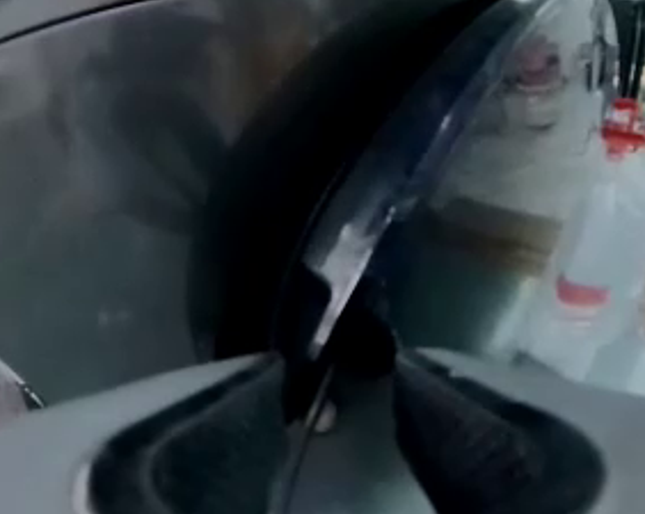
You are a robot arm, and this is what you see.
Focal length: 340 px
point [142, 352] depth value:
14.9 cm.
measured depth of point [62, 37]:
7.1 cm.
distance from camera to point [197, 272]:
14.3 cm.
point [140, 190] depth estimate:
10.9 cm.
depth at point [298, 46]:
10.9 cm.
point [117, 51] camera range:
8.0 cm.
